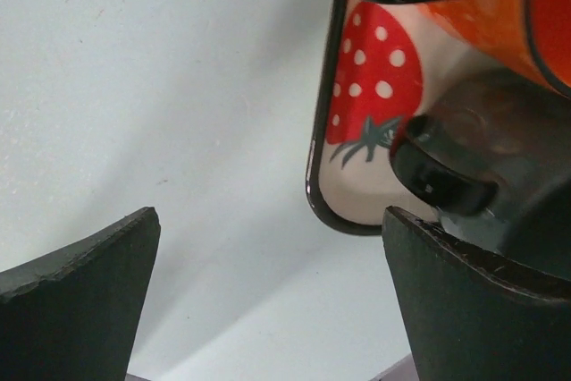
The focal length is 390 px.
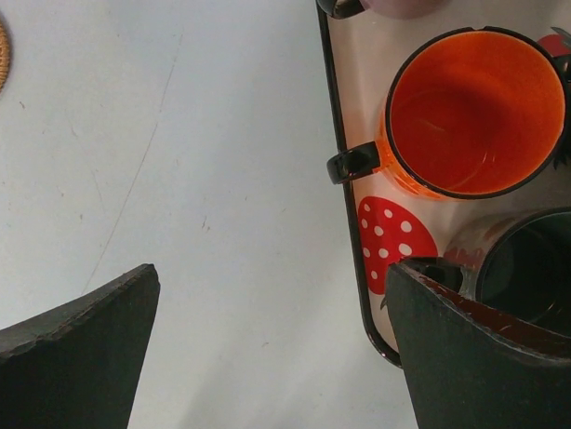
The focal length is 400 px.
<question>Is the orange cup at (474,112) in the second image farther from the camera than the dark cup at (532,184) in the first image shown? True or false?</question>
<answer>True.</answer>
